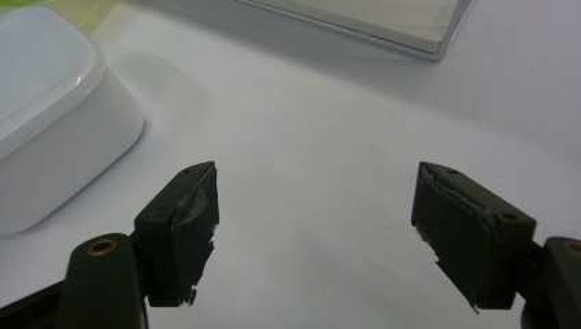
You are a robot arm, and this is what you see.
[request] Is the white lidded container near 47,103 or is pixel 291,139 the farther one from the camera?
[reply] Pixel 291,139
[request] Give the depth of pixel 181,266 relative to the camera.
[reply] 0.069 meters
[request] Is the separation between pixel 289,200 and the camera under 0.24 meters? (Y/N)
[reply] Y
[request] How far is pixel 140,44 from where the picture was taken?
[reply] 0.266 meters
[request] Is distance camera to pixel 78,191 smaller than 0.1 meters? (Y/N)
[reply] N
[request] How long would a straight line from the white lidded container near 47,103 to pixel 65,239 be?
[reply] 0.085 meters
